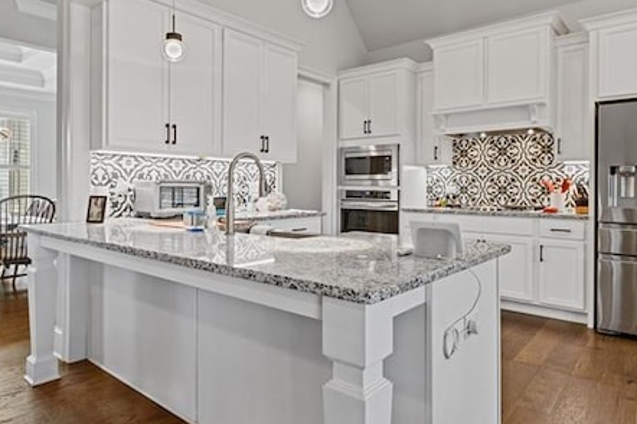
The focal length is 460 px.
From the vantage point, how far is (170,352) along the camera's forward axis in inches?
90.5

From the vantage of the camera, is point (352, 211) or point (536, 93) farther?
point (352, 211)

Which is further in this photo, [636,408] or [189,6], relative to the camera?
[189,6]

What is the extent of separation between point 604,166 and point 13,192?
27.0ft

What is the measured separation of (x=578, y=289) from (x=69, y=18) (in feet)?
14.5

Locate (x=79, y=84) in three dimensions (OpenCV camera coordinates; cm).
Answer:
(-165, -88, 312)

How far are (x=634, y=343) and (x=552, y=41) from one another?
2.58 m

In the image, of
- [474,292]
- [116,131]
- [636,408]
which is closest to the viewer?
[474,292]

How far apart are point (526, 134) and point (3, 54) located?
6.69 meters

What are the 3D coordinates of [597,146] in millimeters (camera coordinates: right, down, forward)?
(2245, -535, 3780)

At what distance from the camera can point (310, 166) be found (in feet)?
19.3

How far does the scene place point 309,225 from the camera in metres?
4.60

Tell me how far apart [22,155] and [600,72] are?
8181mm

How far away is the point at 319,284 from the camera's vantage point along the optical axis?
1.17 meters

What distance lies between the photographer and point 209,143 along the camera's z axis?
12.6 feet

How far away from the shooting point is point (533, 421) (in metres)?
2.36

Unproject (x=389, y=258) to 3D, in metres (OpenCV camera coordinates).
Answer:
(0.23, 0.15, 1.51)

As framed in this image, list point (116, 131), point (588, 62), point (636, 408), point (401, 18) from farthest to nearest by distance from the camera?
point (401, 18) > point (588, 62) > point (116, 131) > point (636, 408)

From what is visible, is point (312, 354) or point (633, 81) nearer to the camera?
point (312, 354)

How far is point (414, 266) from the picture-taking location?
1.37 meters

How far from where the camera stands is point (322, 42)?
5.30 m

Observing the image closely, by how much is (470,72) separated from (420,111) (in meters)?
0.76

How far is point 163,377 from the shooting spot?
2366mm
